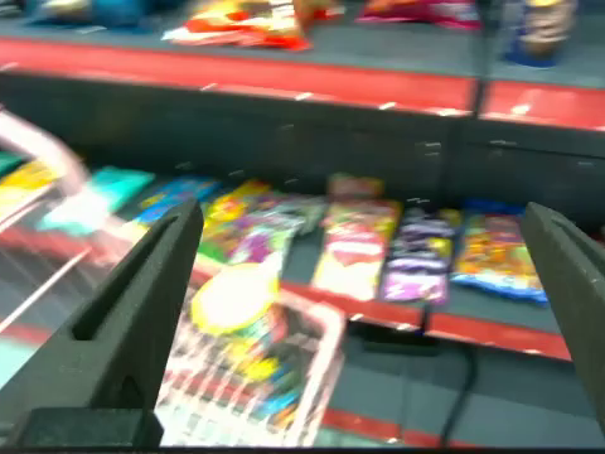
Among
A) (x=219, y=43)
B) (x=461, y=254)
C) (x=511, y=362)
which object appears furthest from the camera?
(x=511, y=362)

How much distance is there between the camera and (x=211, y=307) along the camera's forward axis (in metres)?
0.38

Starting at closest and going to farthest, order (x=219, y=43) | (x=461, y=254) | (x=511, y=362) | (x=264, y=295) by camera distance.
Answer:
(x=264, y=295)
(x=219, y=43)
(x=461, y=254)
(x=511, y=362)

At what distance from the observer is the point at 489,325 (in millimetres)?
664

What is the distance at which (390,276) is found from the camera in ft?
2.42

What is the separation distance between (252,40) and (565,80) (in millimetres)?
354

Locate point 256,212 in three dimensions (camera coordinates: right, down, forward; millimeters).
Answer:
(-95, -32, 889)

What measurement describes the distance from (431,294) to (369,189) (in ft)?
1.04

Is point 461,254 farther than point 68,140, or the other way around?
point 68,140

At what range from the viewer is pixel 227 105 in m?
0.90

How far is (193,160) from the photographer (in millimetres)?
1032

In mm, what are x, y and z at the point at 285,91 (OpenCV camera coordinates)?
(-18, -161, 489)

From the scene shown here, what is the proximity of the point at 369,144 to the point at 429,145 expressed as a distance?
0.12 m

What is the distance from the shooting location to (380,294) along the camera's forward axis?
2.372 feet

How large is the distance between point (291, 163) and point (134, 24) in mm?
437

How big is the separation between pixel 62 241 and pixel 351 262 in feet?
2.03

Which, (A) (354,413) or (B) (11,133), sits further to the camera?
(A) (354,413)

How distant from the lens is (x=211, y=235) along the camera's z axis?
0.85 meters

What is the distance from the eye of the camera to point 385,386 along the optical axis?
101.4 cm

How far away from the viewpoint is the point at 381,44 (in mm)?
503

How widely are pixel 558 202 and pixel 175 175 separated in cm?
88.7

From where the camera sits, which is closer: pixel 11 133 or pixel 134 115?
pixel 11 133

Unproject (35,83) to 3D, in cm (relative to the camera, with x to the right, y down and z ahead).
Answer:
(-62.3, -33.6, 101.0)
